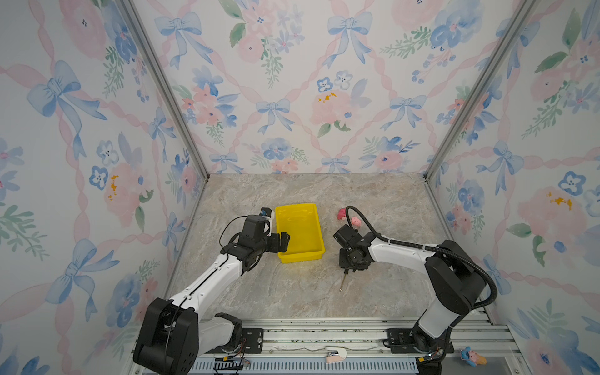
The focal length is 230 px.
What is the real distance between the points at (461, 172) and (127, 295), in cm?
132.4
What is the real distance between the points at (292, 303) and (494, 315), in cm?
73.1
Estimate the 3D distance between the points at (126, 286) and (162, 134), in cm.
55.1
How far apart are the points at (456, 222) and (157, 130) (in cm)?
129.5
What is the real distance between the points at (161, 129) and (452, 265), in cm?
104.4
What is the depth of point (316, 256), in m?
0.902
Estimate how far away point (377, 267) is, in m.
0.915
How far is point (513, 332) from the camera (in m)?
0.763
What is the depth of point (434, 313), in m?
0.578
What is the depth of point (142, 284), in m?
0.778
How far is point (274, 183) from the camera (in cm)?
119.4
